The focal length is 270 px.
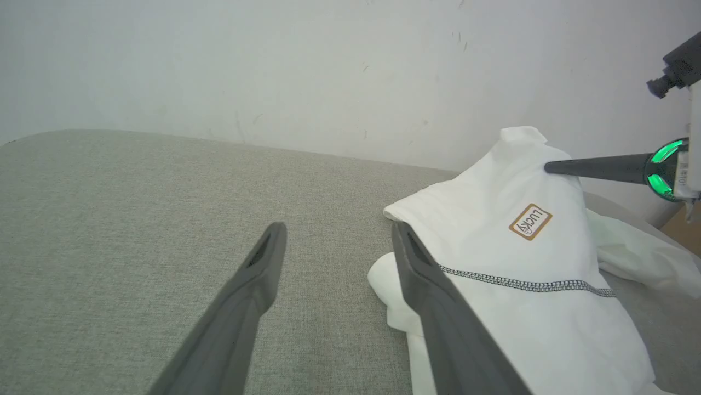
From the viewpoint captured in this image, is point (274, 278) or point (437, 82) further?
point (437, 82)

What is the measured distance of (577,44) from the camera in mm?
516

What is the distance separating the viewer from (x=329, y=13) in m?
0.46

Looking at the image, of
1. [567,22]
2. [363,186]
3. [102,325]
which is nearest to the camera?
[102,325]

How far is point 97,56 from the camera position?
456 millimetres

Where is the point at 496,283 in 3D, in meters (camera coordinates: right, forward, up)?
(0.121, 0.218, -0.075)

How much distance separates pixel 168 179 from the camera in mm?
291

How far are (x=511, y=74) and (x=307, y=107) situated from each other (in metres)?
0.42

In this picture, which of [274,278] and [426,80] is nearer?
[274,278]

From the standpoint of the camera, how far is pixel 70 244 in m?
0.20

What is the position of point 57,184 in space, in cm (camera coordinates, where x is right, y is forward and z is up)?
(-29.0, 25.7, 0.7)

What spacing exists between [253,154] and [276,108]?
19.7 centimetres

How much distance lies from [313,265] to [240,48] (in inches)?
17.18

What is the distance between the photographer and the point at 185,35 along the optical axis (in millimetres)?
454

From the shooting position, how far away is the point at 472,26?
0.48m

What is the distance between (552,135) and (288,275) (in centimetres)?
71.3

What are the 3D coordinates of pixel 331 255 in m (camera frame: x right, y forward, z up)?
(-0.015, 0.230, -0.055)

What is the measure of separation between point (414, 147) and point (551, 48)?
12.91 inches

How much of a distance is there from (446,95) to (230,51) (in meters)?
0.42

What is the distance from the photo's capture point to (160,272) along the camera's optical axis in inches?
7.57

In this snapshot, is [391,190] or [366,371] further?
[391,190]

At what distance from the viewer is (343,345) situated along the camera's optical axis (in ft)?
0.57

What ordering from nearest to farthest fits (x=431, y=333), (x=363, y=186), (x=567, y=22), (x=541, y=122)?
(x=431, y=333) < (x=363, y=186) < (x=567, y=22) < (x=541, y=122)
